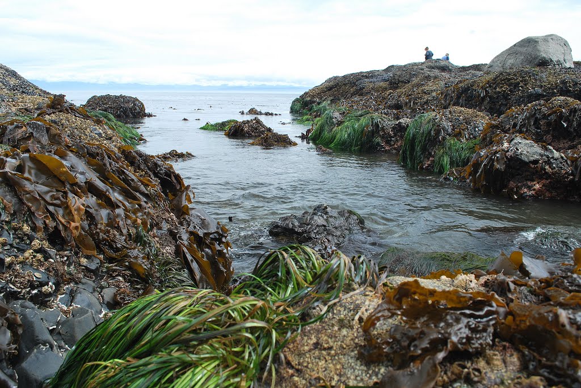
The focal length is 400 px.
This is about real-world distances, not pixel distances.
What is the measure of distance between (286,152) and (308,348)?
9467 millimetres

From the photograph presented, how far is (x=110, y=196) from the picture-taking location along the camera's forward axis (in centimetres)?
312

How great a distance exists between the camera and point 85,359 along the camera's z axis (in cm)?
158

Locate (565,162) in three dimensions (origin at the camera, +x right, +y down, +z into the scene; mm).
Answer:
(4042, -466, 5859)

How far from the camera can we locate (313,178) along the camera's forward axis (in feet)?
24.9

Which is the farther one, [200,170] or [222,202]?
[200,170]

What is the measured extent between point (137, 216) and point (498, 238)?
144 inches

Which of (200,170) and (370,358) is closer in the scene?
(370,358)

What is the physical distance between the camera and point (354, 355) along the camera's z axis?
1.36 metres

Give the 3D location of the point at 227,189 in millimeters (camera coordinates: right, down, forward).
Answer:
(-1062, -77, 6766)

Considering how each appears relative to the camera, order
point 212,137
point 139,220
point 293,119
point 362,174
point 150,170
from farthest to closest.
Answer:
point 293,119 > point 212,137 > point 362,174 > point 150,170 > point 139,220

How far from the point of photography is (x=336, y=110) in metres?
14.8

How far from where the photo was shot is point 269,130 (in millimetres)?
13500

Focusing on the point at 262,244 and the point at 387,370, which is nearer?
the point at 387,370

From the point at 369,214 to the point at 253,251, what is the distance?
1885mm

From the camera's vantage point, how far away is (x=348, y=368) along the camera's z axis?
1.32 metres

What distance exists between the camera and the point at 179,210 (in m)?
3.97

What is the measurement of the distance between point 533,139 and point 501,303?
6484mm

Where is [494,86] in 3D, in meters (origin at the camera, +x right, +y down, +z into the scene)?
(5.63, -2.96, 11.03)

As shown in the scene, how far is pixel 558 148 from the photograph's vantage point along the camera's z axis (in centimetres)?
648

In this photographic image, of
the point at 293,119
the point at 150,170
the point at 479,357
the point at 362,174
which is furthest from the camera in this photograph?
the point at 293,119

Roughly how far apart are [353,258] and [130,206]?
82.9 inches

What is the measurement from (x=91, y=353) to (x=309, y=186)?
5.62 m
